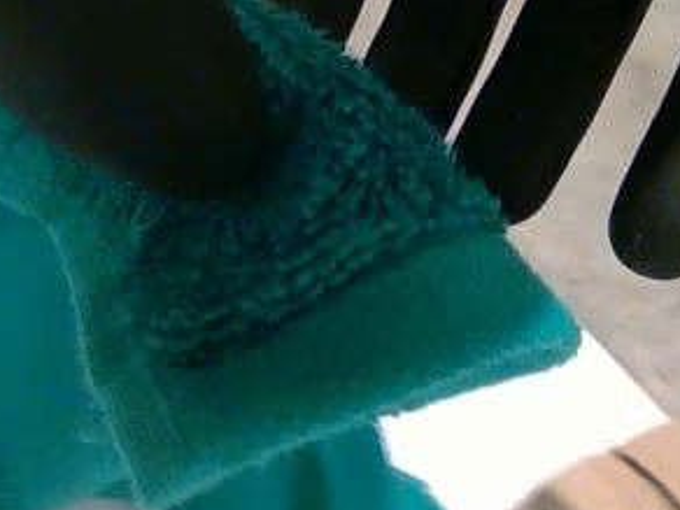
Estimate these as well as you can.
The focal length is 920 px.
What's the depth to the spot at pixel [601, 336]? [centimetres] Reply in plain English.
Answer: Looking through the camera, the spot at pixel [601, 336] is about 67.7 cm away.
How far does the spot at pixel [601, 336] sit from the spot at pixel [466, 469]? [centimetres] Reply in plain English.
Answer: Taking depth into account, the spot at pixel [466, 469] and the spot at pixel [601, 336] are 29.8 cm apart.
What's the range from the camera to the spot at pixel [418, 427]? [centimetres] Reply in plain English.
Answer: The z-distance from the camera to the spot at pixel [418, 427] is 41.3 cm.
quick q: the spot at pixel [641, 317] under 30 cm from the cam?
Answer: No
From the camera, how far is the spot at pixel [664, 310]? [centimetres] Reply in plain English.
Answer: The spot at pixel [664, 310] lies at roughly 65.5 cm from the camera.
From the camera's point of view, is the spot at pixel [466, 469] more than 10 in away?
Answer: Yes
